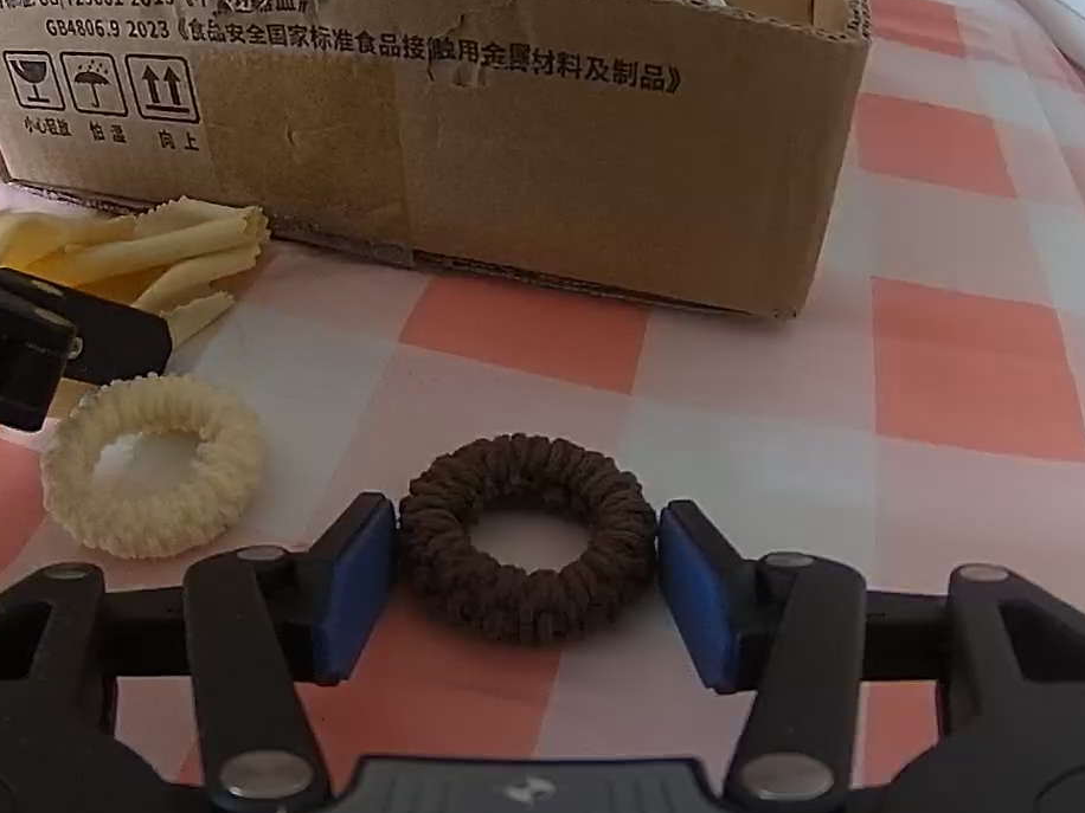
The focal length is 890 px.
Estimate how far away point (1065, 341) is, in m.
0.21
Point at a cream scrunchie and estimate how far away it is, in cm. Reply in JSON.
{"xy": [87, 488], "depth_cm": 15.7}
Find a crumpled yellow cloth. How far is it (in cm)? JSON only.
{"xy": [134, 263], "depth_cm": 19.3}
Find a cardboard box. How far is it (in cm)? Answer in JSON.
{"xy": [560, 168], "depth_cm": 19.3}
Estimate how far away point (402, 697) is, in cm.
14.2
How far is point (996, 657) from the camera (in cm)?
7.0
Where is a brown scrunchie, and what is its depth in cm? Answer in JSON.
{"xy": [531, 470], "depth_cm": 15.3}
